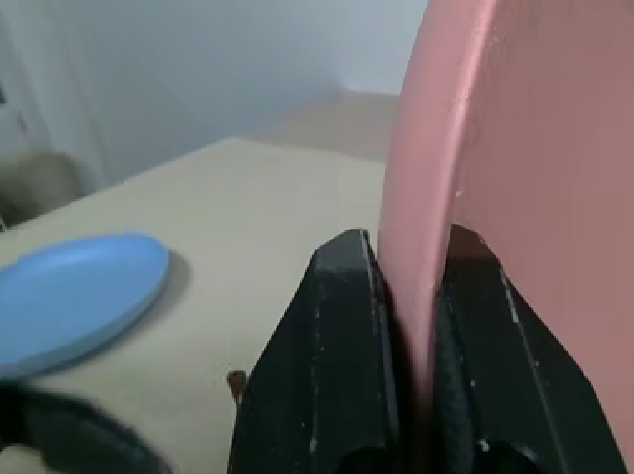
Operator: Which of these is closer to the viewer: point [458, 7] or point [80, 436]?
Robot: Point [458, 7].
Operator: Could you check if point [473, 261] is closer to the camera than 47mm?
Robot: No.
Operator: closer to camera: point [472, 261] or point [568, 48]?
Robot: Point [472, 261].
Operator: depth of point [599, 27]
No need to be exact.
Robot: 132mm.
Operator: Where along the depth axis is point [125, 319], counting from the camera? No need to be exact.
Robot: 479mm.
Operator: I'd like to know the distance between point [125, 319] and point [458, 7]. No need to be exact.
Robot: 443mm.
